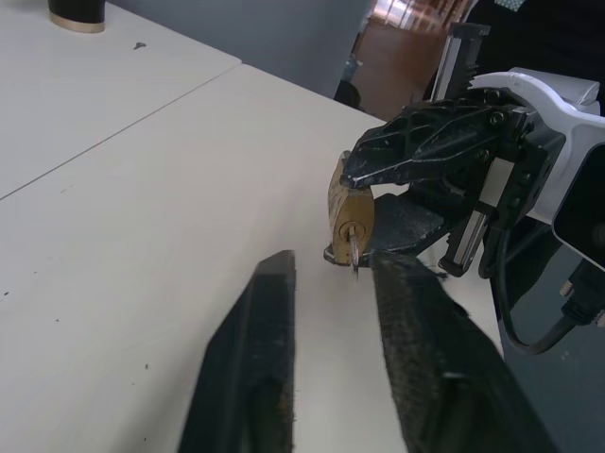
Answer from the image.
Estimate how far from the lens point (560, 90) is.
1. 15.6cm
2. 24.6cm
1
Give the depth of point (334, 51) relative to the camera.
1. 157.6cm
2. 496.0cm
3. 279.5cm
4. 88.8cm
4
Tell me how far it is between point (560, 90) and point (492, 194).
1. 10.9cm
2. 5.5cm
2
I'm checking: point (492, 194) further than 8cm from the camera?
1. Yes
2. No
1
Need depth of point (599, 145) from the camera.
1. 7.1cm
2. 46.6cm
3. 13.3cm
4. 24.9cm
3
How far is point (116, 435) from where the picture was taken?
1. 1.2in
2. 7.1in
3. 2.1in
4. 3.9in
2
